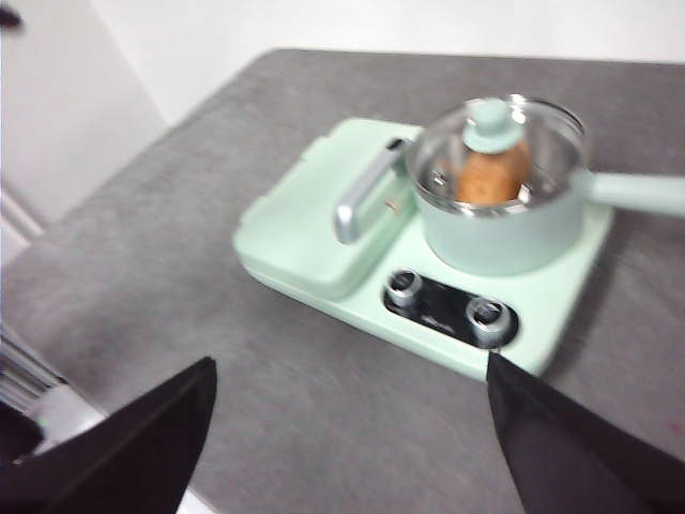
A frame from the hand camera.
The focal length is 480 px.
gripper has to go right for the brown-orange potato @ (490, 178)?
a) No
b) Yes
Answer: b
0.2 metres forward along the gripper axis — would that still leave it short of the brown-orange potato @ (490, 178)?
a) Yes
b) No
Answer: a
